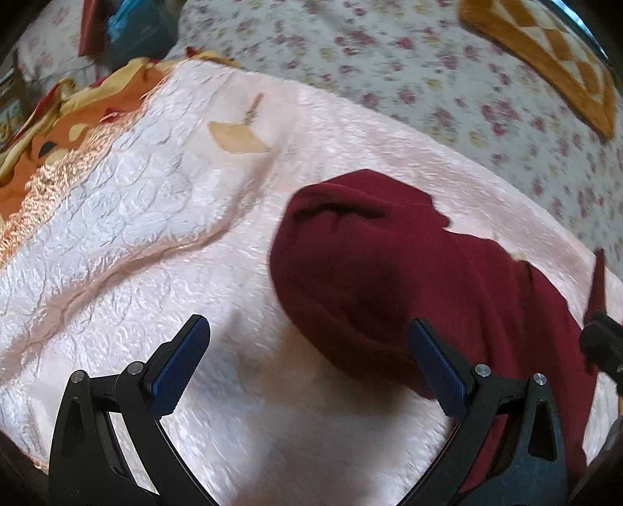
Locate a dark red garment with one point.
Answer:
(389, 272)

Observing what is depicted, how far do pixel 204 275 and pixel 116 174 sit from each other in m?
0.13

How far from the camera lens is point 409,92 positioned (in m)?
0.27

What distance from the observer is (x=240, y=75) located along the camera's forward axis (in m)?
0.24

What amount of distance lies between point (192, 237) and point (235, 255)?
0.138 feet

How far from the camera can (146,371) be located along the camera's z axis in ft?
0.21

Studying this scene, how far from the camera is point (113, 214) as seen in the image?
0.14 m

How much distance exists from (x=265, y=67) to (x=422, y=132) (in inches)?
10.68

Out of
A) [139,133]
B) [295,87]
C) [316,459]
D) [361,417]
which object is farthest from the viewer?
[295,87]

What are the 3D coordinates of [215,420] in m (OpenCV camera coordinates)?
(-0.055, 0.098, 0.110)

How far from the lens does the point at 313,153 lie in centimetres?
27.3

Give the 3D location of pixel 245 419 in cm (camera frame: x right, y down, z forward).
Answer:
(-3.8, 9.7, 11.4)

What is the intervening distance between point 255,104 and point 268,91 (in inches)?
1.18

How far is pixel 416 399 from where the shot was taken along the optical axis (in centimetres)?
13.3

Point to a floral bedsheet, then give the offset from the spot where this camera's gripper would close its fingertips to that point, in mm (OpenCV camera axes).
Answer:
(389,58), offset (128, -344, 135)

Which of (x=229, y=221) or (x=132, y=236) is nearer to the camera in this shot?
(x=132, y=236)

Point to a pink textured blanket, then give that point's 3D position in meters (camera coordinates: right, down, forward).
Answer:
[155,233], at (-0.115, -0.016, 0.154)

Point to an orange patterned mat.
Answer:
(545,46)

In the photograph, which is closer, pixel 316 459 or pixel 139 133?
pixel 316 459

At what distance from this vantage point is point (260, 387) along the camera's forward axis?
13.1 cm

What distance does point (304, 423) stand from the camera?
0.12m
